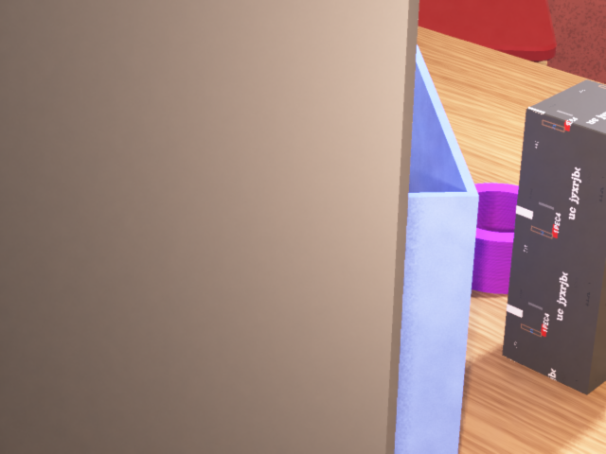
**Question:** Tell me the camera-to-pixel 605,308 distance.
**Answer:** 93.7 centimetres

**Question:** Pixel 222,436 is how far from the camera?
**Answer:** 54.9 centimetres

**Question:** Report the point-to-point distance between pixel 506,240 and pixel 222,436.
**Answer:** 56.0 centimetres

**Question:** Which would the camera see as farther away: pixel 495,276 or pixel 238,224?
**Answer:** Pixel 495,276

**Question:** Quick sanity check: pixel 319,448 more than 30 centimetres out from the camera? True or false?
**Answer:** True

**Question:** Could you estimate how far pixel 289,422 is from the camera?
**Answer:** 52.7 centimetres

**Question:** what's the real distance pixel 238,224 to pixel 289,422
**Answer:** 8.5 centimetres

